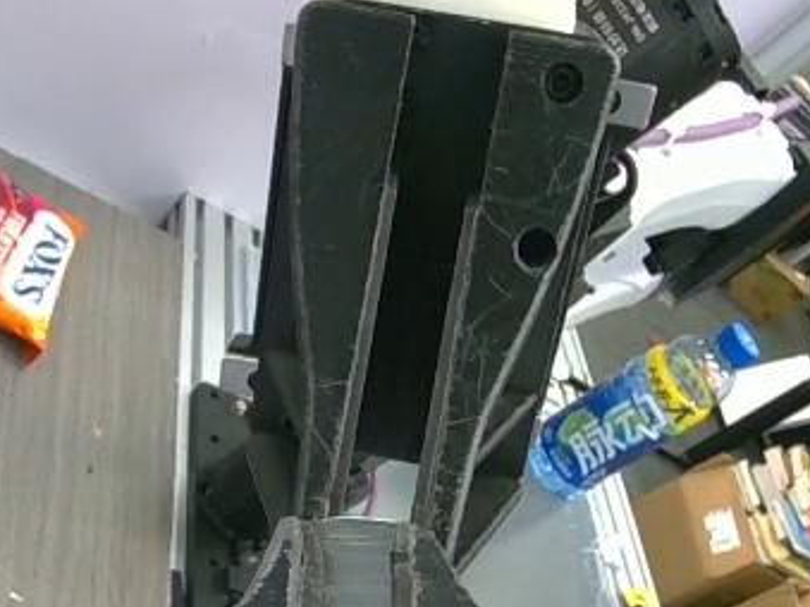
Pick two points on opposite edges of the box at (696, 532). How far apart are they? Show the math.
True size ≈ 35.7 cm
Edges: (672, 482), (731, 605)
Apparent size = sqrt((731 - 672)^2 + (605 - 482)^2) = 136 px
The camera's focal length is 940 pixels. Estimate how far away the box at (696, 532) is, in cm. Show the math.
Depth = focal length * true size / apparent size = 940 * 35.7 / 136 = 246.8 cm
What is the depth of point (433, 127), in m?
0.187
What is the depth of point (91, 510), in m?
0.573
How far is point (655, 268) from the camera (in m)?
0.546
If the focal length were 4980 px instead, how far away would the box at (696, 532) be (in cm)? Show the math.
Depth = focal length * true size / apparent size = 4980 * 35.7 / 136 = 1307.2 cm
